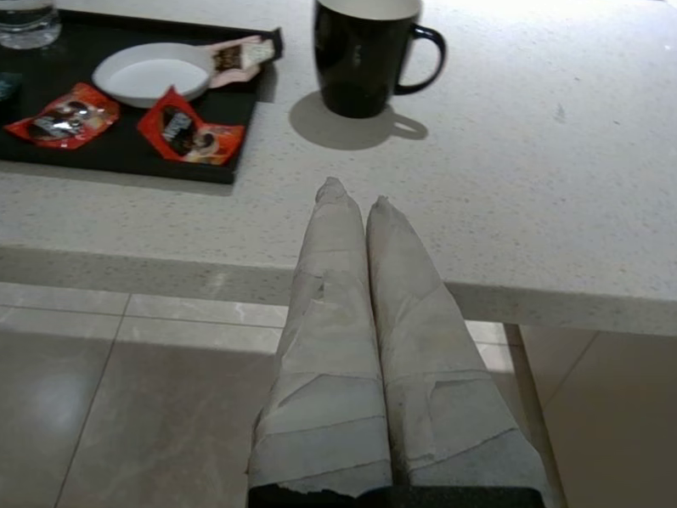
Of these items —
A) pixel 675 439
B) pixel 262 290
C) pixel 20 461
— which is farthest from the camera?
pixel 20 461

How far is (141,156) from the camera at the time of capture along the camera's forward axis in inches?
16.13

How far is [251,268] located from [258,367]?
94.0cm

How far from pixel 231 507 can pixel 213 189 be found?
850mm

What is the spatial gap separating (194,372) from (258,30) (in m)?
0.856

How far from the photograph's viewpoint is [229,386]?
1211 millimetres

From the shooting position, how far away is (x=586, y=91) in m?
0.577

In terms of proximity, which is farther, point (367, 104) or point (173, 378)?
point (173, 378)

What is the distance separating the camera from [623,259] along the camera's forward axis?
1.324 ft

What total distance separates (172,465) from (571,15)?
1.036 metres

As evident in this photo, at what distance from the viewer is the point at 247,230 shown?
37.4 cm

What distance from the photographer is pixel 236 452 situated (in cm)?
111.8

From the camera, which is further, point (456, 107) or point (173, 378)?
point (173, 378)

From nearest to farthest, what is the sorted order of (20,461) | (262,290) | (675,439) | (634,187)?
(262,290) → (634,187) → (675,439) → (20,461)

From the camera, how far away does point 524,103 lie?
0.545 metres

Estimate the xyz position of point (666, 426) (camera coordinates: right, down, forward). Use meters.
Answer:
(0.461, 0.243, 0.780)

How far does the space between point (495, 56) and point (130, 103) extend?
1.292 ft

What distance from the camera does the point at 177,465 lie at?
108.2 centimetres

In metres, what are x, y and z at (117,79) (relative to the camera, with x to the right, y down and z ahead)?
(-0.196, -0.155, 0.477)

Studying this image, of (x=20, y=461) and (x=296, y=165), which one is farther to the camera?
(x=20, y=461)

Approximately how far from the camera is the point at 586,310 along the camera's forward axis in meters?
0.386

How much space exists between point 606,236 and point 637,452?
1.908ft

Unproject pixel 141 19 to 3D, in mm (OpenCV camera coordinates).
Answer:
(-202, -241, 553)
